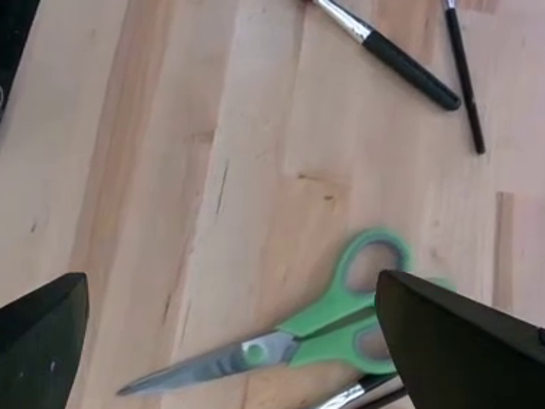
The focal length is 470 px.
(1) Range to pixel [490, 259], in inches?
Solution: 11.7 inches
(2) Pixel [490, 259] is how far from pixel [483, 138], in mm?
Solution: 77 millimeters
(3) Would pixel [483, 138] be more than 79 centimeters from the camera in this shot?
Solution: no
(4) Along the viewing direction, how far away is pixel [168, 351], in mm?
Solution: 259 millimeters
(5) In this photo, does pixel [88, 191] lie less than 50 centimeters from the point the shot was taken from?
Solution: yes
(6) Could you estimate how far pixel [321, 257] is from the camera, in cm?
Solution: 28.5 centimeters
